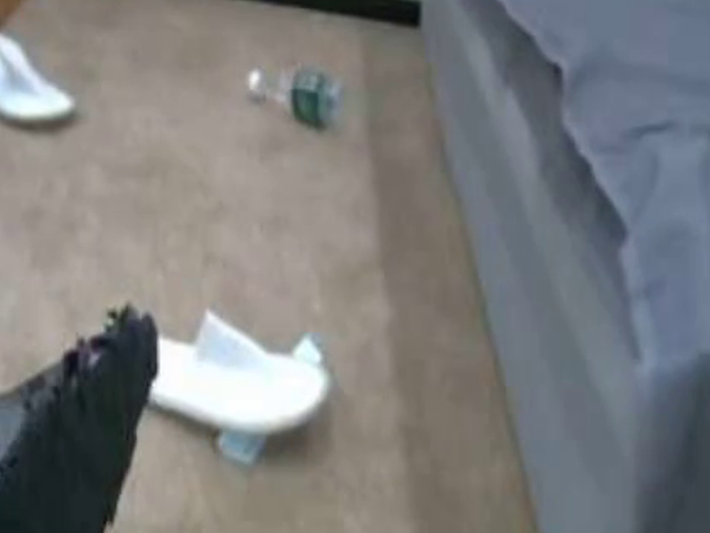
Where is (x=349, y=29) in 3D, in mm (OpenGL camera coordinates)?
(-4, 382, -1817)

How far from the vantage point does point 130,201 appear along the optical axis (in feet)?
3.732

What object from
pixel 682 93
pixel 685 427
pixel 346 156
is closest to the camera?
pixel 685 427

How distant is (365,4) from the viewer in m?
1.898

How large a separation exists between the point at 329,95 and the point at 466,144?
11.93 inches

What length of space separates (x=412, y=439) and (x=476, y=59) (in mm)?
423

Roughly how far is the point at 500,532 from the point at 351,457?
15.7cm

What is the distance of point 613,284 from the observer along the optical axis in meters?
0.528

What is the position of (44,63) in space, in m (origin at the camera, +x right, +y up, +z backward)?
(-0.515, 0.253, -1.450)

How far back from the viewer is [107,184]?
46.02 inches

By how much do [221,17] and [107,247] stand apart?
80.3cm

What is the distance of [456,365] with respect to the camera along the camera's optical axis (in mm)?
953

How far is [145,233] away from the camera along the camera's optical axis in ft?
3.553

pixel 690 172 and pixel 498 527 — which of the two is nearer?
pixel 690 172

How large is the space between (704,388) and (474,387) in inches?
19.59

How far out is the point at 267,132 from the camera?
136.9 cm

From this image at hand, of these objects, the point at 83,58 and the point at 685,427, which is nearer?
the point at 685,427

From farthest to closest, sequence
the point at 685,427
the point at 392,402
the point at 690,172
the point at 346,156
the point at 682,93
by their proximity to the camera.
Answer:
the point at 346,156, the point at 392,402, the point at 682,93, the point at 690,172, the point at 685,427

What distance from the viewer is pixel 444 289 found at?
1073mm

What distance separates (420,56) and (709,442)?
1.376 metres

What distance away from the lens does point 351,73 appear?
1.615m

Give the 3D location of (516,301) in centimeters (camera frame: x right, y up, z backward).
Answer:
(17.0, -2.7, -84.0)

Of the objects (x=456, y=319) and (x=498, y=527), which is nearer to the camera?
(x=498, y=527)
